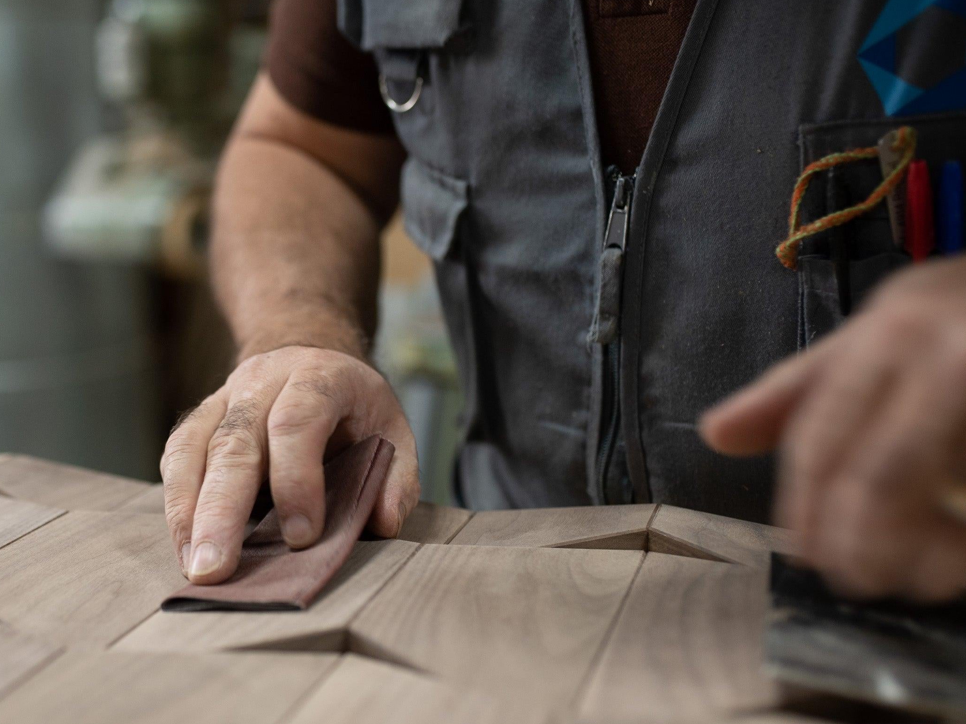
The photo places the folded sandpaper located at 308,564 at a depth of 69 centimetres.
